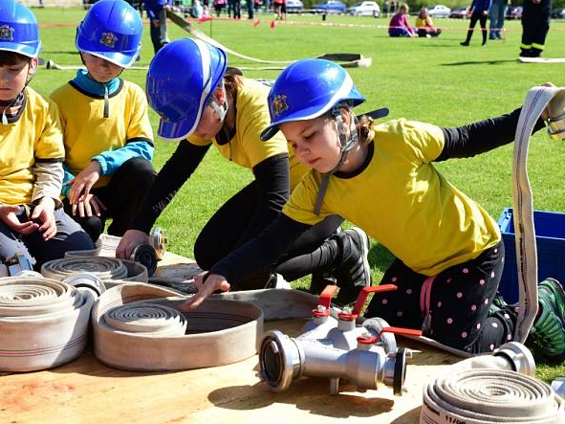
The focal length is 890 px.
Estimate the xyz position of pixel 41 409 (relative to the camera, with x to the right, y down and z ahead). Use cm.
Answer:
(-76, 62, 280)

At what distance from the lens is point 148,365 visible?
3082mm

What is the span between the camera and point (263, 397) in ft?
9.62

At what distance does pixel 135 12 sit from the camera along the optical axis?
4.64 meters

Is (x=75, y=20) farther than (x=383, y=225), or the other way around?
(x=75, y=20)

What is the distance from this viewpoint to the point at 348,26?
122 ft

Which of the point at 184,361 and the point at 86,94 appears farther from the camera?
the point at 86,94

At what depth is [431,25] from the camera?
3098 centimetres

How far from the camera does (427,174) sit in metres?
3.31

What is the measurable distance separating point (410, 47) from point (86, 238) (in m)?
20.3

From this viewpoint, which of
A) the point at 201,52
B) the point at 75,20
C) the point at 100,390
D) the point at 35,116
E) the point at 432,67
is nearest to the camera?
the point at 100,390

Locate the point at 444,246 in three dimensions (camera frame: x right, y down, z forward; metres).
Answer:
(0.60, 0.13, 3.35)

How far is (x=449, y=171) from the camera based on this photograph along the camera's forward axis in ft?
23.2

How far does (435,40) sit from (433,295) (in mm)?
24996

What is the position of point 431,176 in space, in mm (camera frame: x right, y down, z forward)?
(552, -131, 3324)

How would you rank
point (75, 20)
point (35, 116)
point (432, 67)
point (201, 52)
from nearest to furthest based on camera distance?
1. point (201, 52)
2. point (35, 116)
3. point (432, 67)
4. point (75, 20)

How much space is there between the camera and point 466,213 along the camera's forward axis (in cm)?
338

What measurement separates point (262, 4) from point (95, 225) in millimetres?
62007

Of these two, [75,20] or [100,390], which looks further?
[75,20]

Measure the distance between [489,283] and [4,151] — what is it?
7.60 feet

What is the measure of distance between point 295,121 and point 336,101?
0.15 meters

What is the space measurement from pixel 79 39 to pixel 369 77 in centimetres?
1073

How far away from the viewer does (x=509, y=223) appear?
13.8ft
